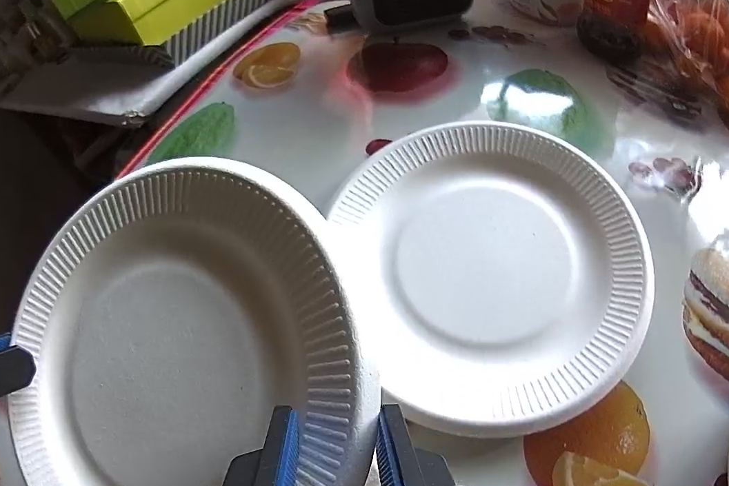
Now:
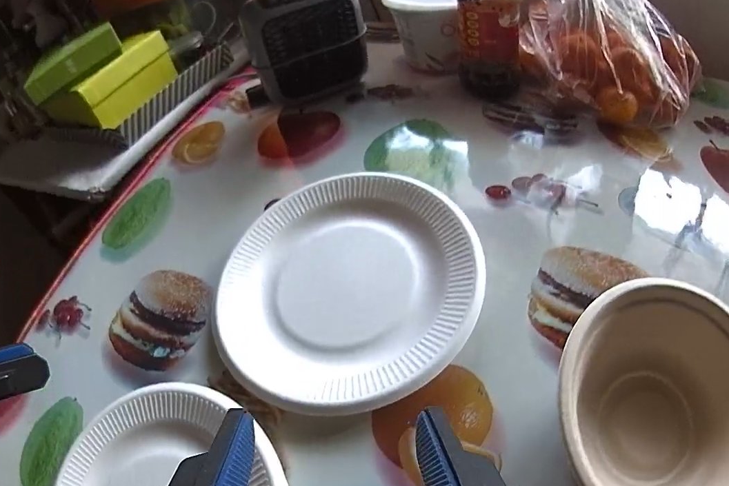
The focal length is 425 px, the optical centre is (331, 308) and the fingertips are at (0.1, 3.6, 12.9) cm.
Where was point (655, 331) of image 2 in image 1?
out of view
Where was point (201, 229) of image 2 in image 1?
[281, 166]
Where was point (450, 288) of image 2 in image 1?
[616, 284]
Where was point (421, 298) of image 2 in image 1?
[582, 292]
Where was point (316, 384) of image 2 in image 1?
[456, 390]
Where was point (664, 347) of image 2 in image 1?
out of view
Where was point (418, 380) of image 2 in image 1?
[587, 398]
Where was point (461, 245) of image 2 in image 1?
[625, 232]
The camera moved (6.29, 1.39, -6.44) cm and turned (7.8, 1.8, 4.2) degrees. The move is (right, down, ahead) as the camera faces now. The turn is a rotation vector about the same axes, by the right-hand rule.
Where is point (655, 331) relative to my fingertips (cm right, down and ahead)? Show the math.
Same point in image 1: out of view, so can't triangulate
Depth by eye ≈ 17.8 cm
Right of the camera ≈ 17.3 cm
Down from the camera ≈ 1.2 cm
Offset = (right, down, depth) − fingertips = (17.3, 1.2, 17.8) − (0.1, 3.6, 12.9) = (17.2, -2.4, 4.9) cm
Between the fingers? no
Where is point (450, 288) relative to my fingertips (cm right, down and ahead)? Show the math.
Same point in image 1: (616, 284)
Lens distortion: too large to triangulate
Depth by eye ≈ 24.3 cm
Right of the camera ≈ 7.0 cm
Down from the camera ≈ -1.2 cm
Offset = (right, down, depth) − fingertips = (7.0, -1.2, 24.3) − (0.1, 3.6, 12.9) = (6.9, -4.8, 11.4) cm
Between the fingers? no
